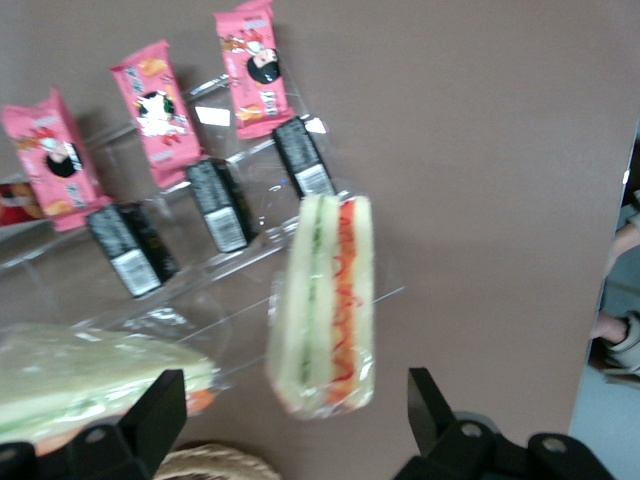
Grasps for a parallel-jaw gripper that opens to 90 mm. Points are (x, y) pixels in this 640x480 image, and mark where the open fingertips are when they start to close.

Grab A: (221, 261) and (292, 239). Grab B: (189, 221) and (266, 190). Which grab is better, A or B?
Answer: B

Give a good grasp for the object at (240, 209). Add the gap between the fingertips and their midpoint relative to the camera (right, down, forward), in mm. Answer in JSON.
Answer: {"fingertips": [[196, 217], [257, 192]], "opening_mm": 54, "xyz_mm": [-80, -30, 318]}

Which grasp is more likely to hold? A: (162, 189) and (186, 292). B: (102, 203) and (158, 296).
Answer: B

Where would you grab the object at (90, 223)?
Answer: [[83, 246], [192, 242]]

